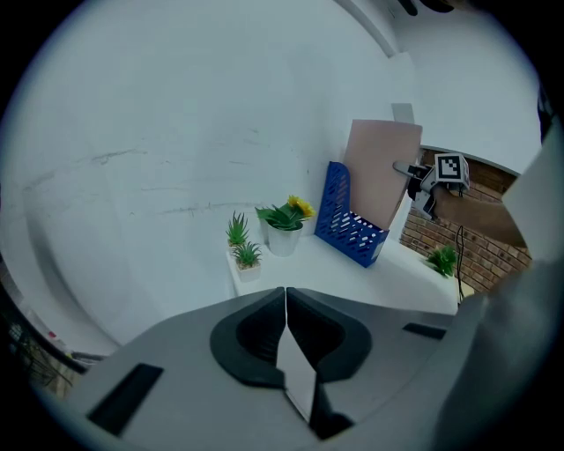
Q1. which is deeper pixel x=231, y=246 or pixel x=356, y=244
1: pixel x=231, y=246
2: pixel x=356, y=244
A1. 2

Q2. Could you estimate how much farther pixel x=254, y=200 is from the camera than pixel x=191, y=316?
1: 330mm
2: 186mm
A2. 1

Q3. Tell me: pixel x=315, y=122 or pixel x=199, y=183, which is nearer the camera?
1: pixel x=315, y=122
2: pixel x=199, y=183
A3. 2

